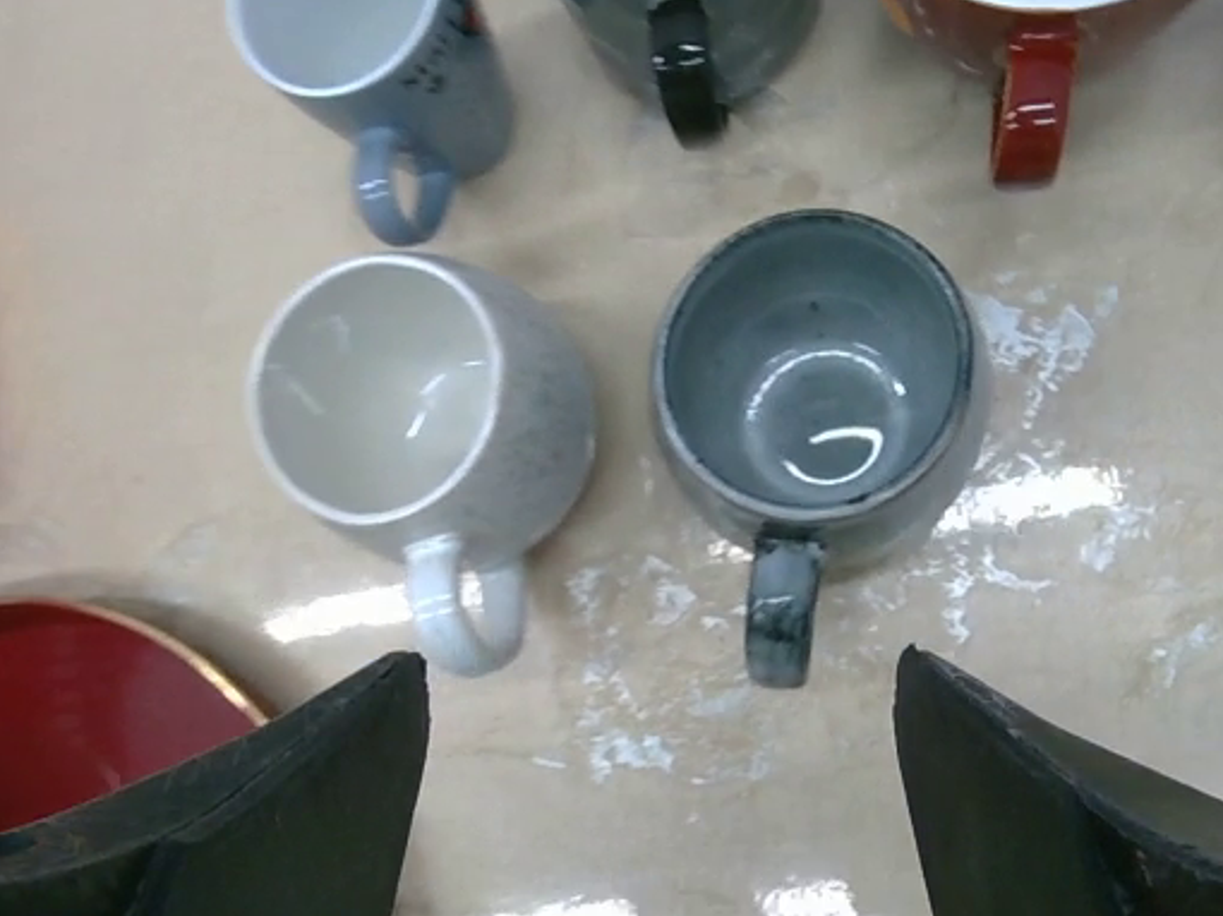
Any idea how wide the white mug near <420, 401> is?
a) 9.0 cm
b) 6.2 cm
a)

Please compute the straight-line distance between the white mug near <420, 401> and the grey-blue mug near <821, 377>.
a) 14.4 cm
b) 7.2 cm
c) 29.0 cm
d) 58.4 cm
a)

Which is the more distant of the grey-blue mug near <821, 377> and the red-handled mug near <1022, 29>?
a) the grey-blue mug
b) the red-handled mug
a)

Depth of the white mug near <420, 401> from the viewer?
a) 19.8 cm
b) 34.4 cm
b)

